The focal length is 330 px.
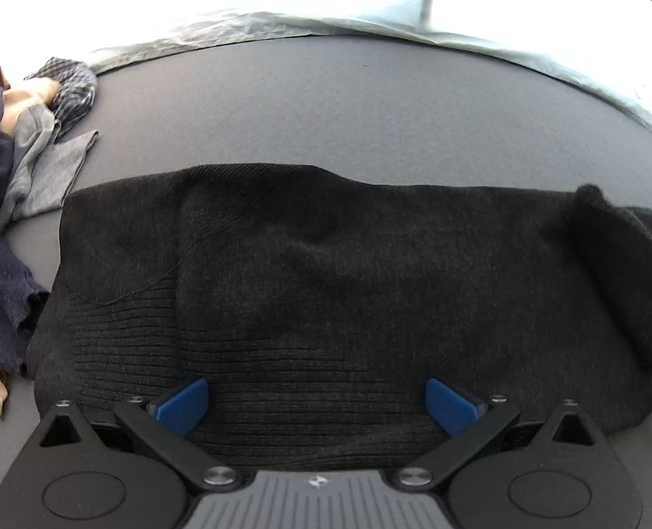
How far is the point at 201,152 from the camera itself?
229 mm

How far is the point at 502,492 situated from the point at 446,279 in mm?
123

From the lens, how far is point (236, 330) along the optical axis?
0.143m

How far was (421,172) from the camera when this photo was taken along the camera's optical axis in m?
0.210

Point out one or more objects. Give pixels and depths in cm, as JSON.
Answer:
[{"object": "black sweater", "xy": [340, 281], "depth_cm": 15.7}, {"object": "dark grey table", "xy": [340, 108], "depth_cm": 24.5}]

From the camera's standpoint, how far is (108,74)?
343 mm

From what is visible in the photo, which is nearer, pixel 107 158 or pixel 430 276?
pixel 430 276

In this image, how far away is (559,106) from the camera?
26.3 cm

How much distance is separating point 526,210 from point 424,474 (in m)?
0.182

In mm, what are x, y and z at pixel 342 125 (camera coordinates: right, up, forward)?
(13, 105, 234)

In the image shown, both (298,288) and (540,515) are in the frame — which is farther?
(298,288)

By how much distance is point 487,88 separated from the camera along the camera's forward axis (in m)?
0.266

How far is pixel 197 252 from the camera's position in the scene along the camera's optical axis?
155 mm

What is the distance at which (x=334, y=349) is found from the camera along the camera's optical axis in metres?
0.145

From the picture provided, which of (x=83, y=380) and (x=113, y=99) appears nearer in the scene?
(x=83, y=380)

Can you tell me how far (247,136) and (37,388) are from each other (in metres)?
0.225

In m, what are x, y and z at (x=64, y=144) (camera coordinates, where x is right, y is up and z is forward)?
(-0.273, 0.138, 0.254)

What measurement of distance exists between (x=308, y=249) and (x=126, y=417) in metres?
0.113
